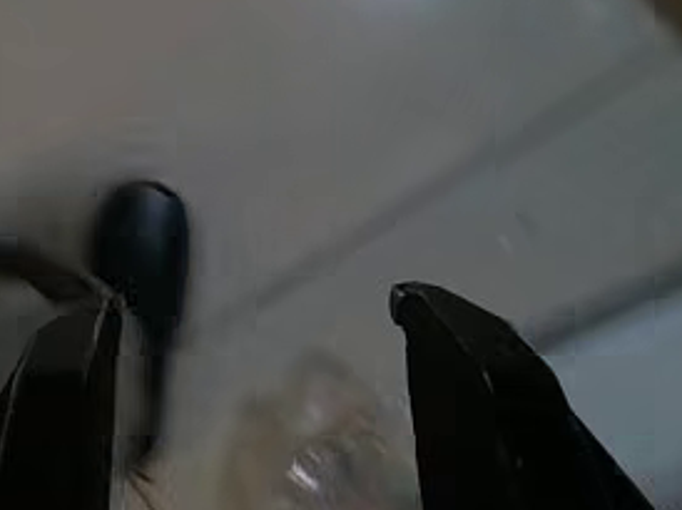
the surface at (491, 128) → the surface at (225, 269) length (metres): 0.19
depth of the surface at (633, 110) (metres): 0.65
the surface at (603, 352) depth (metres): 0.66
est. distance the surface at (603, 352) to the surface at (187, 187) (metres): 0.27
viewer distance to the surface at (187, 187) (metres): 0.63
